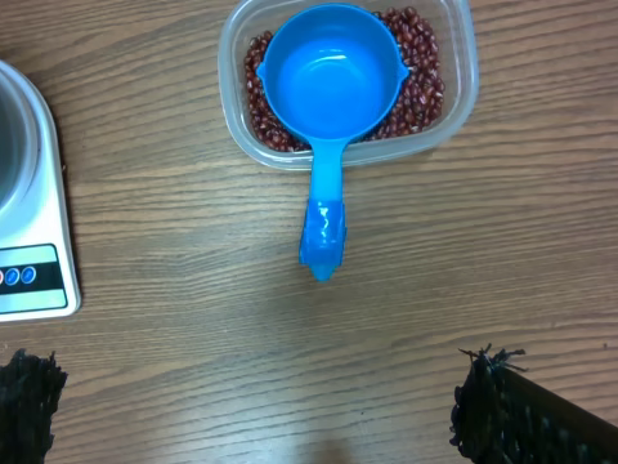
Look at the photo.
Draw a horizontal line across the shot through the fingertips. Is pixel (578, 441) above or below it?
Below.
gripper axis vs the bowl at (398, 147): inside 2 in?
No.
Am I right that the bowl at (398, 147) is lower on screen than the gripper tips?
No.
